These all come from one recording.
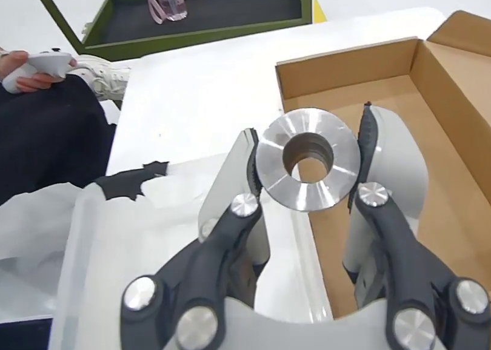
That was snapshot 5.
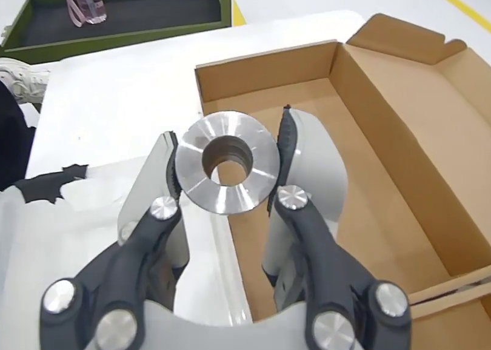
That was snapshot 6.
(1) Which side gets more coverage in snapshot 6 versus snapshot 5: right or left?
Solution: right
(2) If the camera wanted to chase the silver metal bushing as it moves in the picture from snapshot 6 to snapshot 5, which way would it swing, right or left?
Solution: right
